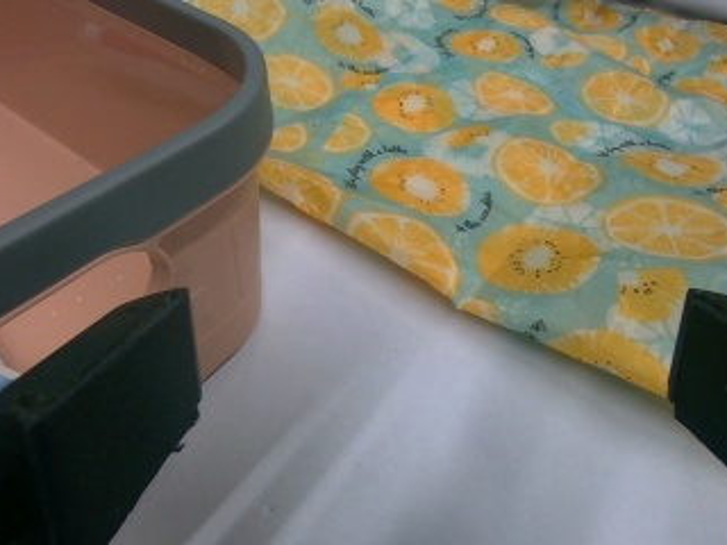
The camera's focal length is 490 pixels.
Of the spot at pixel (248, 364) and the spot at pixel (369, 103), the more remote from the camera is the spot at pixel (369, 103).
From where the picture was taken, the spot at pixel (530, 357) is about 17.6cm away.
In this image, the spot at pixel (176, 491) is behind the spot at pixel (210, 123) by roughly 4.1cm.
From the lens, the spot at pixel (351, 200) is about 20.6cm away.
The z-distance from the camera to the spot at pixel (226, 425) is 15.5cm.
